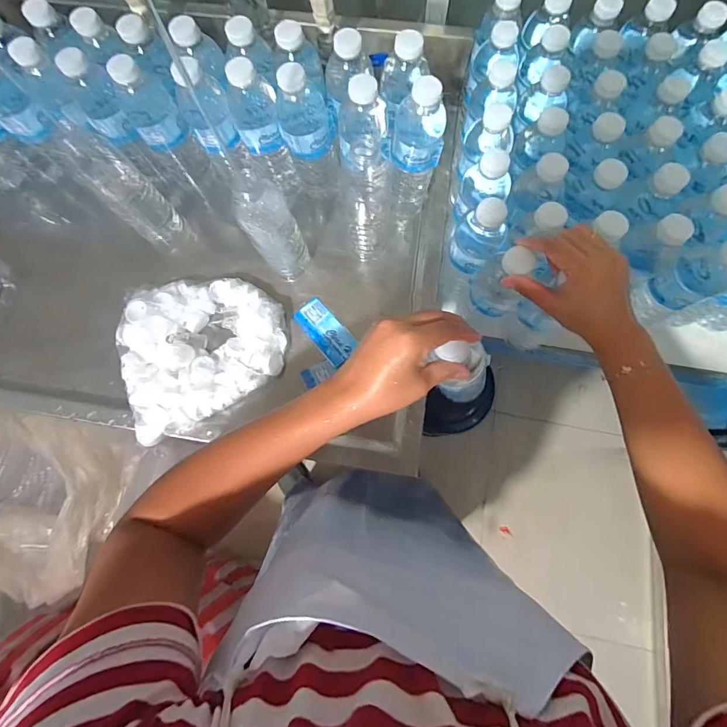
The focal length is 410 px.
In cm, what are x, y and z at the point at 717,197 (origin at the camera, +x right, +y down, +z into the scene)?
(37.1, -17.6, 40.7)

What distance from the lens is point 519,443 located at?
1.46 meters

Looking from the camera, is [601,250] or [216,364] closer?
[601,250]

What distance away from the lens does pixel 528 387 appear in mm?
1436

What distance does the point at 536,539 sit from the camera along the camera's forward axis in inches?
52.16

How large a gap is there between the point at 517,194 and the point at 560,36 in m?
0.20

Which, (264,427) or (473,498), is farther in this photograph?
(473,498)

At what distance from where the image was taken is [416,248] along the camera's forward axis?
58.7cm

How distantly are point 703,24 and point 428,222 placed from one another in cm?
40.7

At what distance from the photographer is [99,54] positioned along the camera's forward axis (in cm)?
46.4

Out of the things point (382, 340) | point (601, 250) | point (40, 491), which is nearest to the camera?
point (382, 340)

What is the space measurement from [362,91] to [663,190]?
344mm

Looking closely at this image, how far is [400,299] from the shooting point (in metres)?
0.58

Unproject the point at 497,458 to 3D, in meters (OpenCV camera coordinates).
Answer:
(0.481, 0.326, 1.495)

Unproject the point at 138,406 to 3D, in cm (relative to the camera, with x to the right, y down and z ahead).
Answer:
(-29.2, 5.1, 53.8)

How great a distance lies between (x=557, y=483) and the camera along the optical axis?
1328 mm

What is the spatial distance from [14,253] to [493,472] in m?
1.46

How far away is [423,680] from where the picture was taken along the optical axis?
239mm

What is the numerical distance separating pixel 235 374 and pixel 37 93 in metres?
0.43

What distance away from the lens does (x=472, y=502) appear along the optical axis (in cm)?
152.2

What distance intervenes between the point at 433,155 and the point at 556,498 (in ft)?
3.93

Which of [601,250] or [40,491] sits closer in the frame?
[601,250]

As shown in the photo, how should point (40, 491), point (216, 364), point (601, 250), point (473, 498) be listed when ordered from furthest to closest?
1. point (473, 498)
2. point (40, 491)
3. point (216, 364)
4. point (601, 250)
